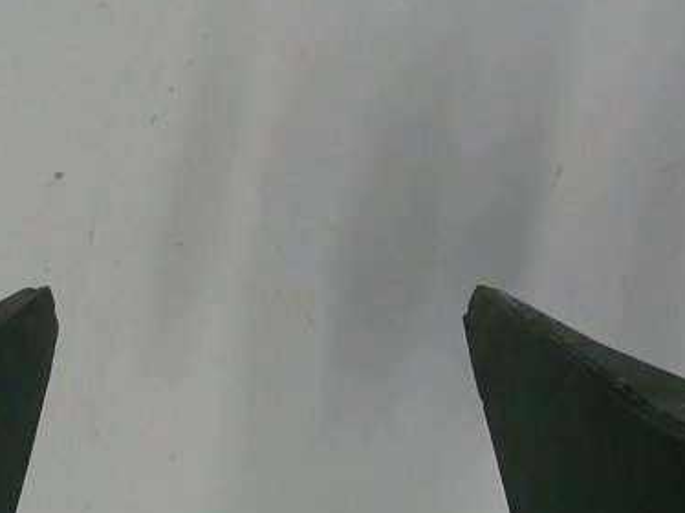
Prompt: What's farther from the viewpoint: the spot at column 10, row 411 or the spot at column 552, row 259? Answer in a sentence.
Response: Between the spot at column 10, row 411 and the spot at column 552, row 259, the more distant from the lens is the spot at column 552, row 259.

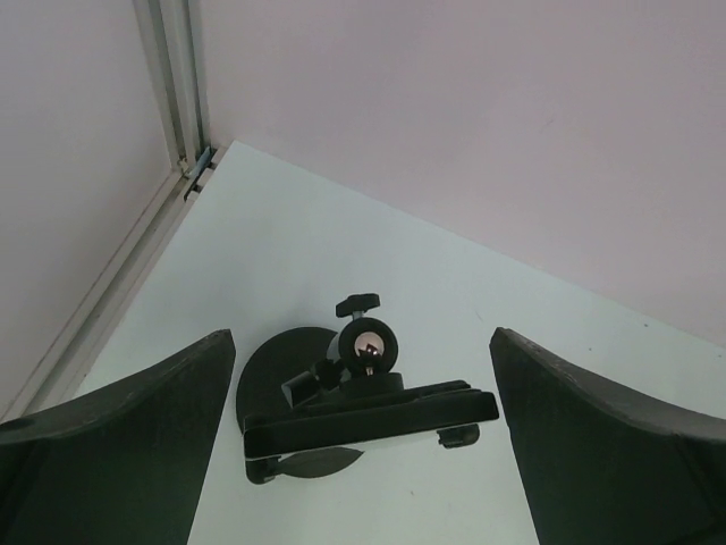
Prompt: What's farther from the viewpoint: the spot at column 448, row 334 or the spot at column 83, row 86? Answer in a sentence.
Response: Between the spot at column 448, row 334 and the spot at column 83, row 86, the more distant from the lens is the spot at column 448, row 334.

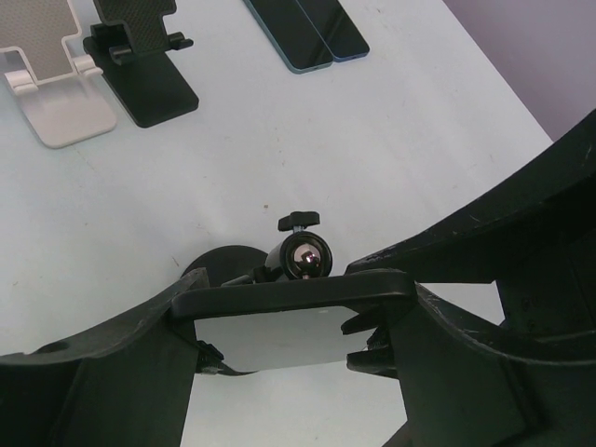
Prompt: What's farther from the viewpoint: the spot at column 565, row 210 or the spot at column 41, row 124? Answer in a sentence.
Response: Between the spot at column 565, row 210 and the spot at column 41, row 124, the more distant from the lens is the spot at column 41, row 124.

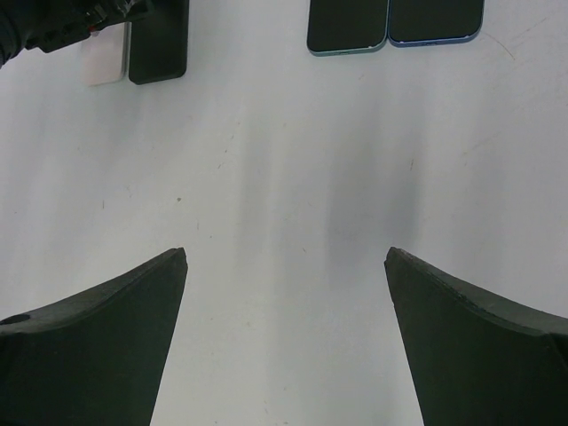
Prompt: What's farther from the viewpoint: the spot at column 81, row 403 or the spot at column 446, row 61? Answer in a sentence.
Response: Between the spot at column 81, row 403 and the spot at column 446, row 61, the more distant from the lens is the spot at column 446, row 61.

